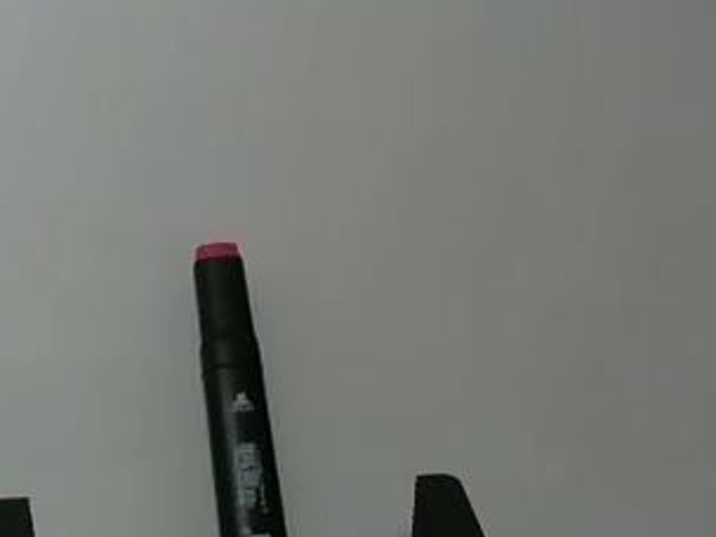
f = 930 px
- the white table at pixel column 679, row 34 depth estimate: 346 millimeters.
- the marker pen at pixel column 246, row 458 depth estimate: 224 millimeters.
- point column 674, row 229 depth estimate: 306 millimeters.
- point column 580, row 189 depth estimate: 306 millimeters.
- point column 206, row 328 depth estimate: 242 millimeters.
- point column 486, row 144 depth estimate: 308 millimeters.
